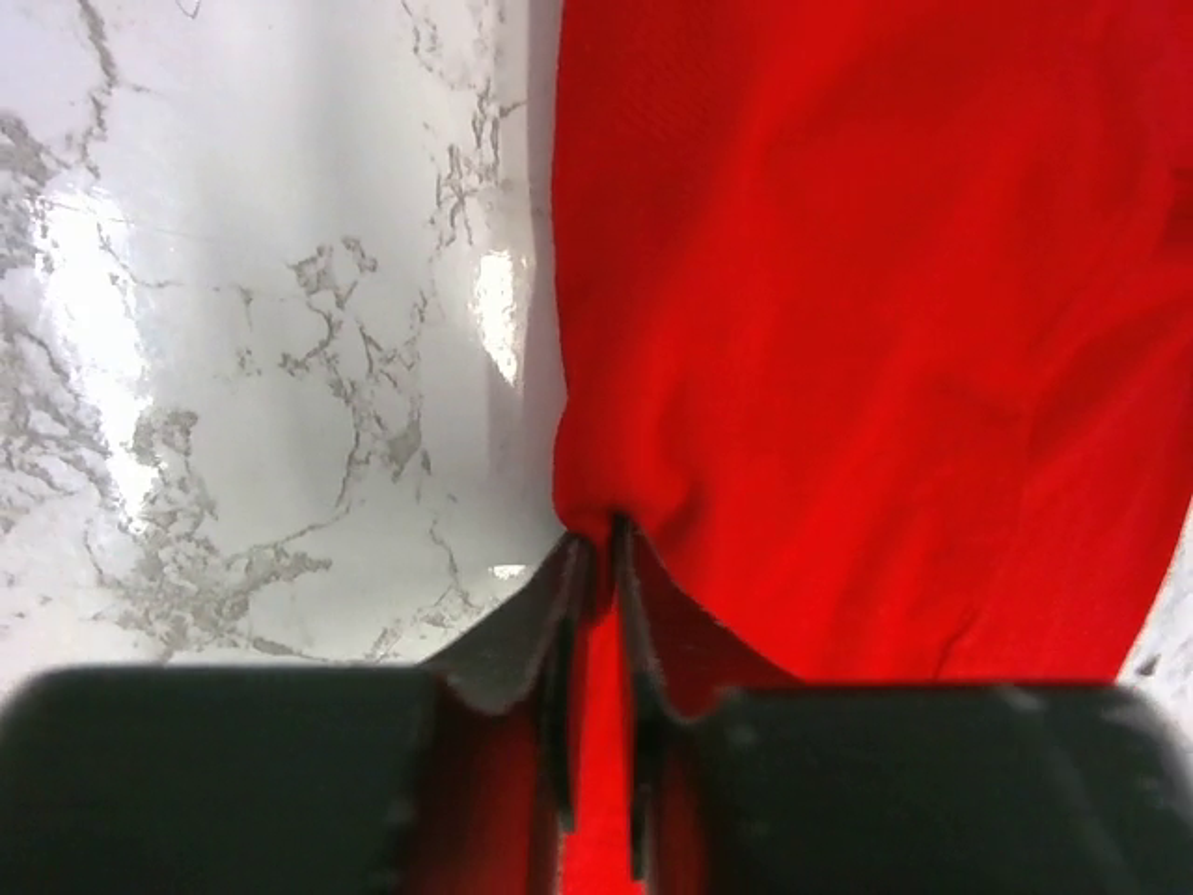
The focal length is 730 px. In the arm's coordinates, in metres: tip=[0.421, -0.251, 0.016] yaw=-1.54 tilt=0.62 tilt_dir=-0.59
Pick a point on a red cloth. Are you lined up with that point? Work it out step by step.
Red cloth: pixel (877, 237)
Where the gripper would land, going straight down: (599, 541)
Gap right in the picture ≈ 0.063 m
Gap up in the picture ≈ 0.057 m
Picture right, in the arm's axes = (cos(yaw), sin(yaw)) = (cos(-1.54), sin(-1.54)) = (0.031, -1.000)
Picture up, in the arm's axes = (-sin(yaw), cos(yaw)) = (1.000, 0.031)
Move = gap right · picture right + gap up · picture up = 0.063 · (0.031, -1.000) + 0.057 · (1.000, 0.031) = (0.059, -0.061) m
New position = tip + move = (0.421, -0.251) + (0.059, -0.061) = (0.480, -0.312) m
Length of the move = √(0.059² + (-0.061)²) = 0.085 m
Lined up (within 0.02 m)? 0.085 ≥ 0.02, so no
